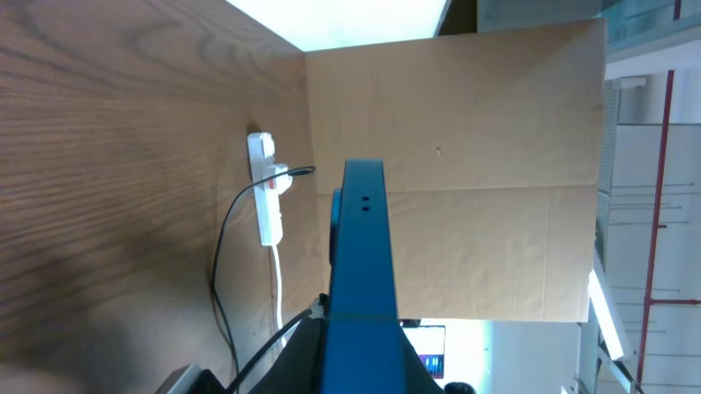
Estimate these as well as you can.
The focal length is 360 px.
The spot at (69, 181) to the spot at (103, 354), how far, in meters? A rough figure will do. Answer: 0.15
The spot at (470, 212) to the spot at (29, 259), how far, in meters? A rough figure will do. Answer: 0.94
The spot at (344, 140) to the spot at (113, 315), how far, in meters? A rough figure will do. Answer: 0.78
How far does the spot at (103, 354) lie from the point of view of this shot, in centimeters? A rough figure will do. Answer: 31
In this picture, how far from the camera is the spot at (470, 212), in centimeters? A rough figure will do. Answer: 101
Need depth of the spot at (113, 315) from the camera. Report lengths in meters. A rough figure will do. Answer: 0.32
